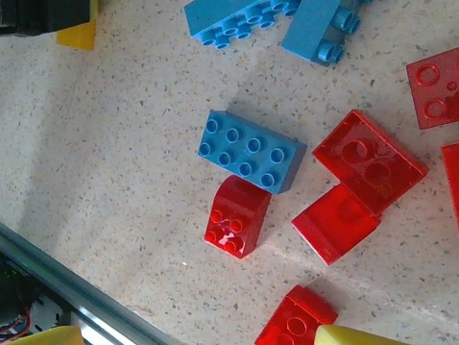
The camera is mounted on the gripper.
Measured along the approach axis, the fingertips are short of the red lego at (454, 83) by 11 cm.
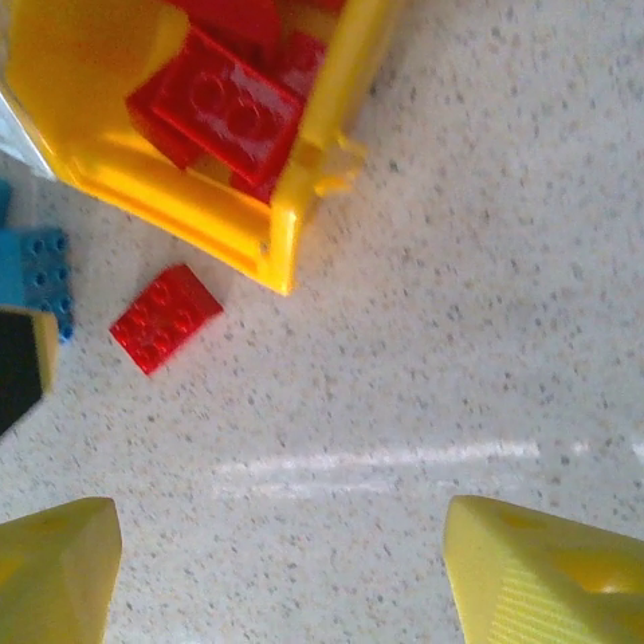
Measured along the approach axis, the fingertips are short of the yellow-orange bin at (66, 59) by 15 cm.
